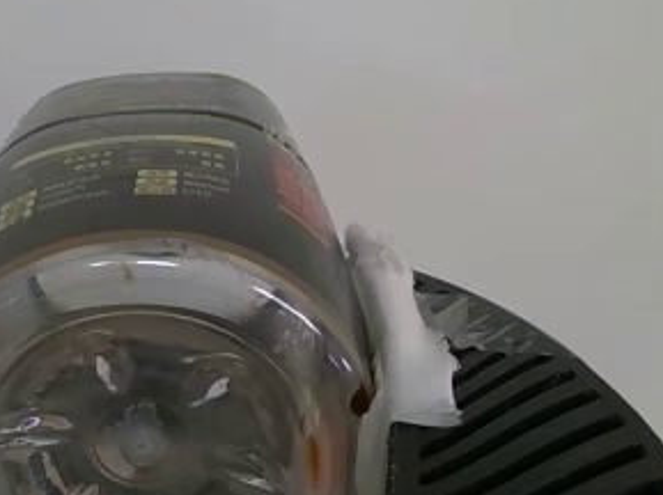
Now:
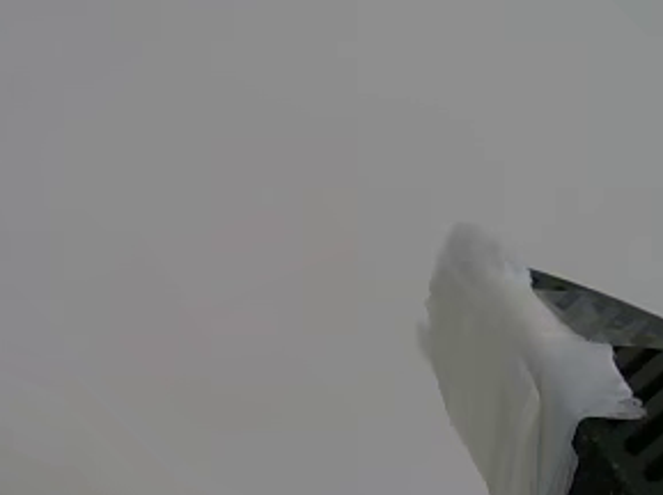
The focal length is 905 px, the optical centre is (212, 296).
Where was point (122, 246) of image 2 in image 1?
out of view
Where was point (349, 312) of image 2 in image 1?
out of view
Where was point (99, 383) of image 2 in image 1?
out of view
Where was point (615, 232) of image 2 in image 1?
out of view
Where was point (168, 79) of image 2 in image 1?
out of view
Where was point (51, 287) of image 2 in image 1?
out of view
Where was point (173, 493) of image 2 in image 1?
out of view
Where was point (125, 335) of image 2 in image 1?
out of view
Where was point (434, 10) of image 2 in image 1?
out of view
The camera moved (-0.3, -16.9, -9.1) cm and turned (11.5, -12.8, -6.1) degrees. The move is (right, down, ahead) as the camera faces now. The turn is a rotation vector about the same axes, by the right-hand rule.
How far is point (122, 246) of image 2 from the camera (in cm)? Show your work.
Match in image 1: out of view, so can't triangulate
Depth by eye ~ 44.7 cm
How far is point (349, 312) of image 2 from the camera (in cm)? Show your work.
Match in image 1: out of view, so can't triangulate
Depth by eye ~ 45.0 cm
